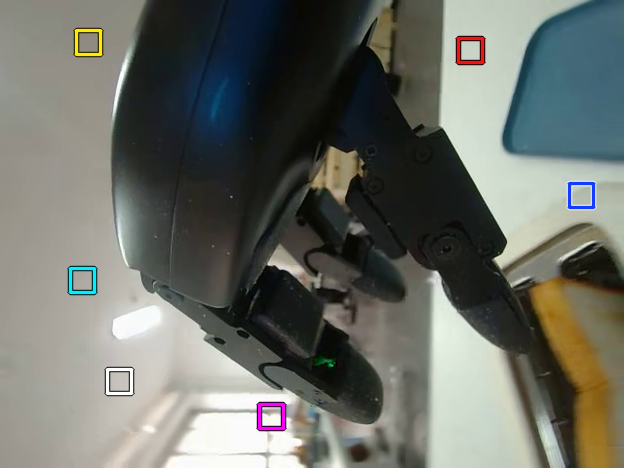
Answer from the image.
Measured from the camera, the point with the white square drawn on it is 2.98 meters away.
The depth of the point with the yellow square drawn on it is 2.35 meters.
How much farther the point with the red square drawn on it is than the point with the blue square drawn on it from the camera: 0.38 meters.
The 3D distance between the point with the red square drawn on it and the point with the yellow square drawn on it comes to 3.11 meters.
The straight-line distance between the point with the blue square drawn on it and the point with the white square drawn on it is 3.88 meters.
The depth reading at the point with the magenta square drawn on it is 3.79 meters.
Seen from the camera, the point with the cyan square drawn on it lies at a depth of 2.53 meters.
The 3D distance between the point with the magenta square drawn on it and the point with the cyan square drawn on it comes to 2.72 meters.
